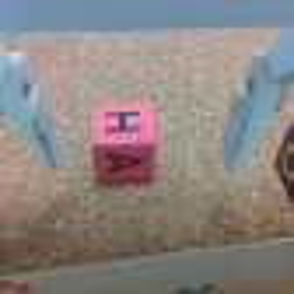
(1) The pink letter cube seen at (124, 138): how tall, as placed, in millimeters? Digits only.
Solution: 38
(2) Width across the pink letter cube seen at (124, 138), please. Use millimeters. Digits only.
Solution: 35
